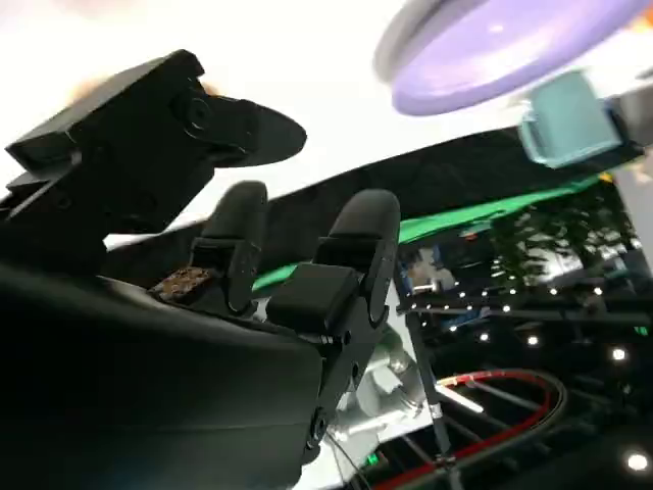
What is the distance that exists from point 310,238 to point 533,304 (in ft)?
16.934

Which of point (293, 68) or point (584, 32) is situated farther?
point (584, 32)

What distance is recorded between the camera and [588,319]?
472.1cm

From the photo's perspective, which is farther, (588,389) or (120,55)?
(588,389)

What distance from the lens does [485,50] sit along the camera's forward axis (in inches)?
12.93

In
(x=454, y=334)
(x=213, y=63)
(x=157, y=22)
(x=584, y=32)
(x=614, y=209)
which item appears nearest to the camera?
(x=157, y=22)

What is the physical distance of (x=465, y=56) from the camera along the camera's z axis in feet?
1.074

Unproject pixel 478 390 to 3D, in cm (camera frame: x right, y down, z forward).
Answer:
(193.4, 182.0, 510.2)

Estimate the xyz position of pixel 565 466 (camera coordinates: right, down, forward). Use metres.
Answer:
(2.053, 1.873, 3.405)

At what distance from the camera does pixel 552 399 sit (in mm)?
4199

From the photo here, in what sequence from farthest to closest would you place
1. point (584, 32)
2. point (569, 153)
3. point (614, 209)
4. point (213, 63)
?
point (614, 209) → point (569, 153) → point (584, 32) → point (213, 63)

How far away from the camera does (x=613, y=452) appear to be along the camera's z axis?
10.882 feet

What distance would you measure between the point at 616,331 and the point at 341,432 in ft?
14.044

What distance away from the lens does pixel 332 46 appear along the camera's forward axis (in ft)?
0.832

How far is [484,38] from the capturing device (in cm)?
31.1

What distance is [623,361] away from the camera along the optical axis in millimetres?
4194

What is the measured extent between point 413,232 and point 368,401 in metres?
0.958

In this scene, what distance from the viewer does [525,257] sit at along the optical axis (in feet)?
14.024

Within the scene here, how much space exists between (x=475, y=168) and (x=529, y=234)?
373.8 centimetres

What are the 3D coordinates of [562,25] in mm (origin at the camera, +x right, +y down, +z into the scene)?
(191, -182, 321)

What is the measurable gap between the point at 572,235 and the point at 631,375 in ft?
4.994

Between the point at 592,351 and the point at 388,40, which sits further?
the point at 592,351

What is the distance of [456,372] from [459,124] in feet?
17.181
